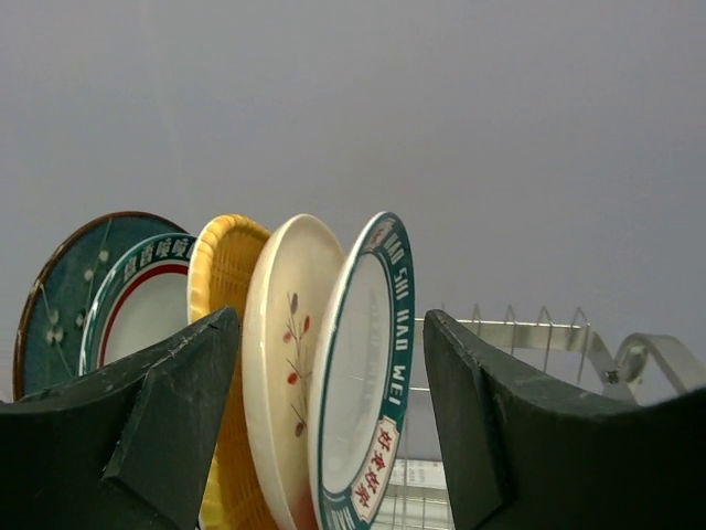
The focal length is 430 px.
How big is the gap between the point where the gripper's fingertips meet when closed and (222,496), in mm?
106

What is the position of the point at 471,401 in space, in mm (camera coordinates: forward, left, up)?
(90, -26, -27)

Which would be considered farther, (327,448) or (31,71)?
(31,71)

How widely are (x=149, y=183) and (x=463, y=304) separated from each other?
1.296 feet

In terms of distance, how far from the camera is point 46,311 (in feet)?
0.732

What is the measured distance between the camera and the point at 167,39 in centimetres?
42.0

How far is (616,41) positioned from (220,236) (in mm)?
385

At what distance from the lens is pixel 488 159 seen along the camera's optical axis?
1.441 feet

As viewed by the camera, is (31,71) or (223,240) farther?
(31,71)

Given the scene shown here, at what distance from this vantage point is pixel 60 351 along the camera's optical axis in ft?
0.753

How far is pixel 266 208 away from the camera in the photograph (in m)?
0.493

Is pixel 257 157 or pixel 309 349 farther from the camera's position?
pixel 257 157

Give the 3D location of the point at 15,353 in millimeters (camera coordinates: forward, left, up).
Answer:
(202, 155, -40)

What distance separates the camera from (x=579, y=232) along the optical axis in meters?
0.463

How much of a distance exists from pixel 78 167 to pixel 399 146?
1.203 ft

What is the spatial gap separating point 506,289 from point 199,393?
17.99 inches

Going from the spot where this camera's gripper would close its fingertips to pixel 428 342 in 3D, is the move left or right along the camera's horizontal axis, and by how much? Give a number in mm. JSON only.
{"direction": "right", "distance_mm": 32}

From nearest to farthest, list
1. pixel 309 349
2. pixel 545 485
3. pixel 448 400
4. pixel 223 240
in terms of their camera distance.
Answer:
pixel 545 485 → pixel 448 400 → pixel 223 240 → pixel 309 349

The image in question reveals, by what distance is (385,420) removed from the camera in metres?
0.335

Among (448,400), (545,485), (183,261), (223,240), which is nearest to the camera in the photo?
(545,485)

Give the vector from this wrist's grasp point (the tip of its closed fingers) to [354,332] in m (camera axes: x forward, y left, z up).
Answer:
(0.153, -0.012, -0.028)

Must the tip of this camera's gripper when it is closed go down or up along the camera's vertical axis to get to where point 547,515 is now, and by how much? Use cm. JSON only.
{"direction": "down", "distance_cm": 1.9}

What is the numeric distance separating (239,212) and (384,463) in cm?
31.4

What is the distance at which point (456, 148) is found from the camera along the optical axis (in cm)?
43.8

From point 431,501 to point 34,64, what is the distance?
696 mm

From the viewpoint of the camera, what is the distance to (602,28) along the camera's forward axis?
1.225 ft

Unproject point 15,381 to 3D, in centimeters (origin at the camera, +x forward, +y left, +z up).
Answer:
(19.9, 15.3, -5.2)
